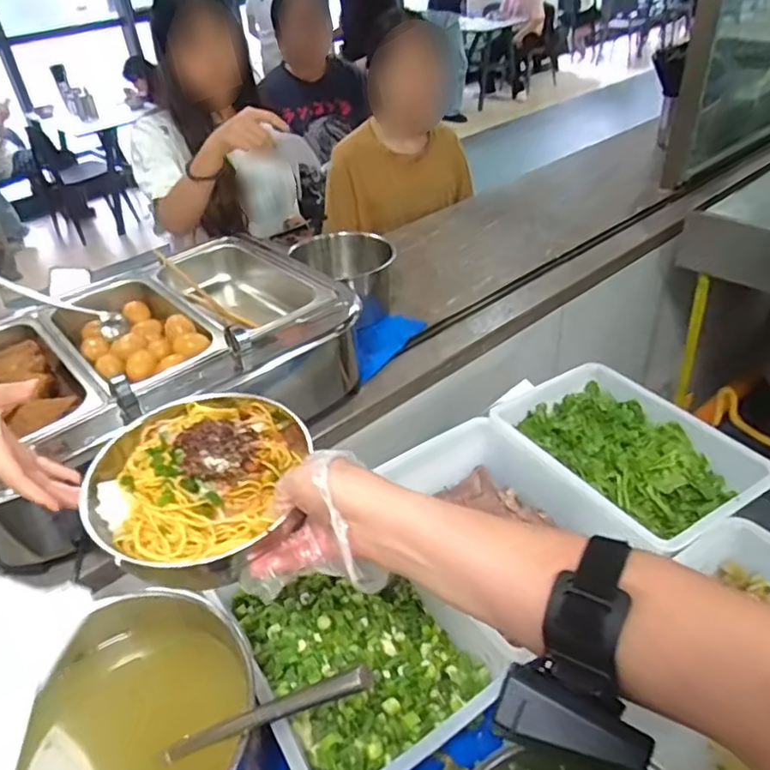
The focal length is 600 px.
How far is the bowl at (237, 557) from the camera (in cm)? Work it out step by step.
Opposite edges: (253, 394), (144, 583)
True size ≈ 17.2 cm
Size in pixels = √((253 − 144)² + (583 − 394)²) = 218 px
Depth = focal length × true size ÷ size in pixels = 600 × 17.2 ÷ 218 = 47.3 cm
